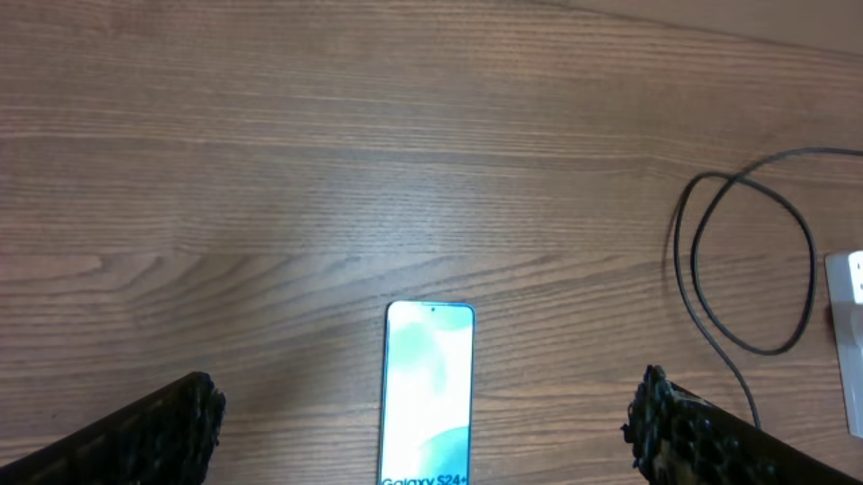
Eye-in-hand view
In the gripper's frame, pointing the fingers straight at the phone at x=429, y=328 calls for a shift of 2mm to the left and 152mm down.
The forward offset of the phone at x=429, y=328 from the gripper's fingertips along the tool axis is 227mm.
